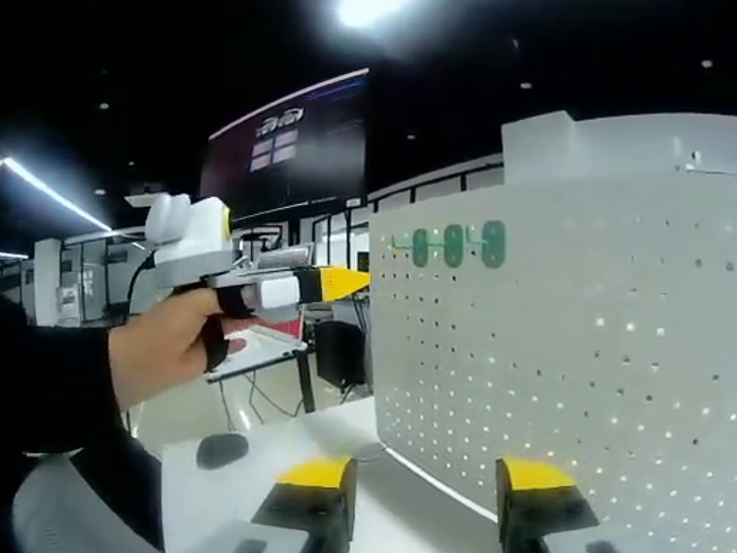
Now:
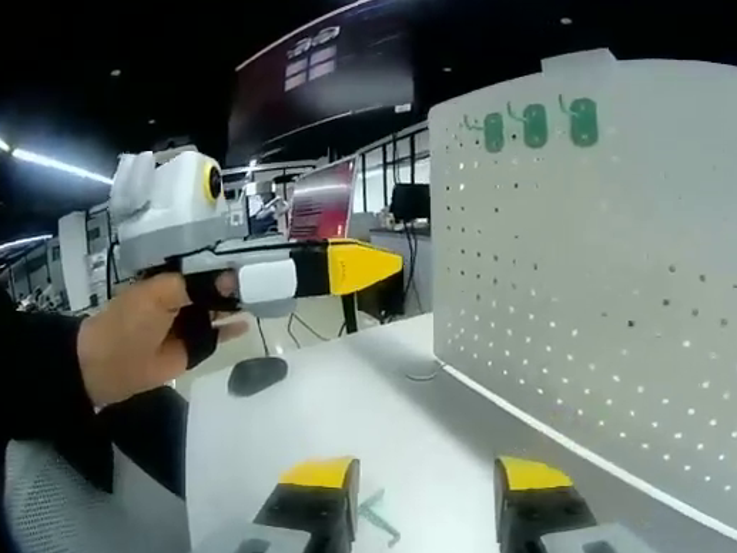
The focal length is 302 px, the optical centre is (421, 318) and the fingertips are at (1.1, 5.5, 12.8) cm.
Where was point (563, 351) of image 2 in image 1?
[501, 429]
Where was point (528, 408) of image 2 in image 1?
[465, 487]
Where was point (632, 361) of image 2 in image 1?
[564, 438]
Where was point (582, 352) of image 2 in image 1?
[518, 430]
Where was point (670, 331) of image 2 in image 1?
[599, 410]
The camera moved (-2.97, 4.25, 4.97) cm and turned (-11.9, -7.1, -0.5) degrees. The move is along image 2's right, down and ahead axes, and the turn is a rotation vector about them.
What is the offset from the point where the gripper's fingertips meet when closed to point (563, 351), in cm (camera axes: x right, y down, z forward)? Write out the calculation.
Match in image 1: (501, 429)
Lens distortion: too large to triangulate
Estimated depth ~ 26.3 cm
Right of the camera ~ 13.5 cm
Down from the camera ~ 3.1 cm
Offset = (right, down, depth) - fingertips = (13.5, 3.1, 26.3) - (1.1, 5.5, 12.8) = (12.4, -2.4, 13.5) cm
Would closing now pinch that exact spot? no
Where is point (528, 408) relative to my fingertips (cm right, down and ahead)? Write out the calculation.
Match in image 1: (465, 487)
Lens distortion: too large to triangulate
Estimated depth ~ 31.7 cm
Right of the camera ~ 12.1 cm
Down from the camera ~ 10.2 cm
Offset = (right, down, depth) - fingertips = (12.1, 10.2, 31.7) - (1.1, 5.5, 12.8) = (11.0, 4.7, 18.9) cm
Would closing now pinch that exact spot? no
